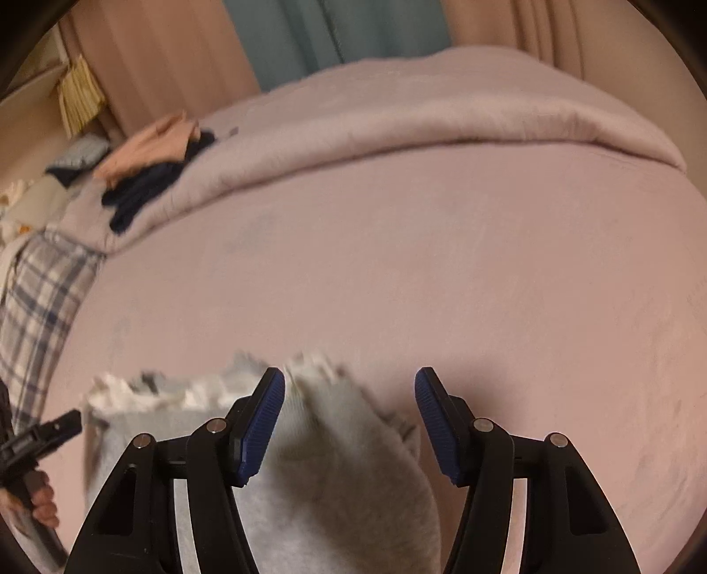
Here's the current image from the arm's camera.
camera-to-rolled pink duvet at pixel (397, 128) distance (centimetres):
34.4
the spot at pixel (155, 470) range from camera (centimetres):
5.0
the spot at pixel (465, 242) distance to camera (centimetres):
24.2
